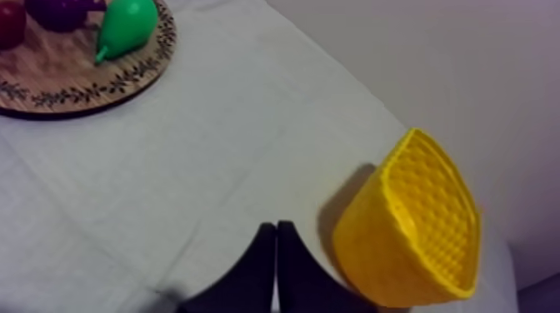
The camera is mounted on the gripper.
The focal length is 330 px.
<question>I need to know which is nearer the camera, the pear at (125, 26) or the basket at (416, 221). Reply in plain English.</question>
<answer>When the pear at (125, 26) and the basket at (416, 221) are compared by distance to the camera, the closer is the pear.</answer>
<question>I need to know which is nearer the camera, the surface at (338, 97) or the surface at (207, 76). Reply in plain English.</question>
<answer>When the surface at (338, 97) and the surface at (207, 76) are compared by distance to the camera, the closer is the surface at (207, 76).</answer>
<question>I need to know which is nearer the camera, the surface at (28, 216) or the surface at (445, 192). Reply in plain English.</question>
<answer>When the surface at (28, 216) and the surface at (445, 192) are compared by distance to the camera, the closer is the surface at (28, 216).</answer>
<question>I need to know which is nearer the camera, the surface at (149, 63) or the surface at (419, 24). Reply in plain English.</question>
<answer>When the surface at (149, 63) and the surface at (419, 24) are compared by distance to the camera, the closer is the surface at (149, 63).</answer>
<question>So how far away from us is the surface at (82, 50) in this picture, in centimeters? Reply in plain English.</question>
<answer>The surface at (82, 50) appears at a camera distance of 28.3 cm.</answer>
